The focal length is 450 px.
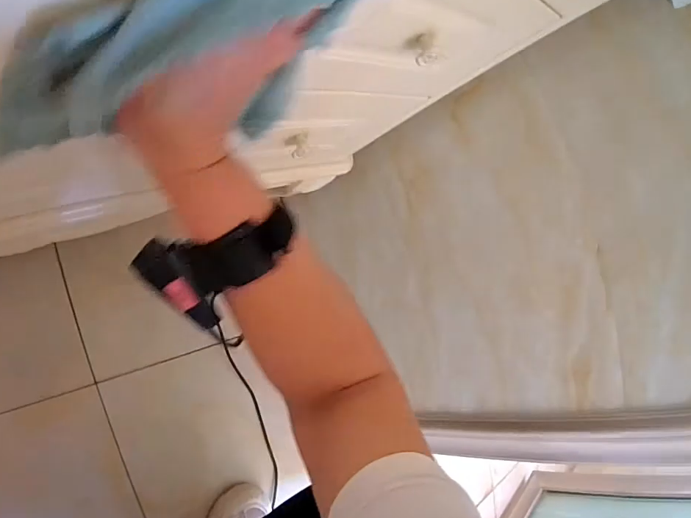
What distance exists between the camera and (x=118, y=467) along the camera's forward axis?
554 mm

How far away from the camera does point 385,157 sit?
66.9 centimetres

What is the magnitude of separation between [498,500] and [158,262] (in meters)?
1.21

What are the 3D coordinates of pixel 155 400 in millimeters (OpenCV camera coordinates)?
(-284, 217, 619)

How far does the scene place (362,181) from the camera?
0.71 meters

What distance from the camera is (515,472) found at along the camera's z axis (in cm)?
116.5

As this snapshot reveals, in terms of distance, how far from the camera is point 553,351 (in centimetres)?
52.1

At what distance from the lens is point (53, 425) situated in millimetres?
515

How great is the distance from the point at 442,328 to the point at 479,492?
687mm

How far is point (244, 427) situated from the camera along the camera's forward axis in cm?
68.8

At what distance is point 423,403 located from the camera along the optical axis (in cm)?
69.5

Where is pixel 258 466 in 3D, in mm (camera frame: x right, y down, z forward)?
(-129, 340, 678)

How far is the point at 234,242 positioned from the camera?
0.27 meters

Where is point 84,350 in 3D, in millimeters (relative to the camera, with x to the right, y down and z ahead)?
(-377, 131, 570)
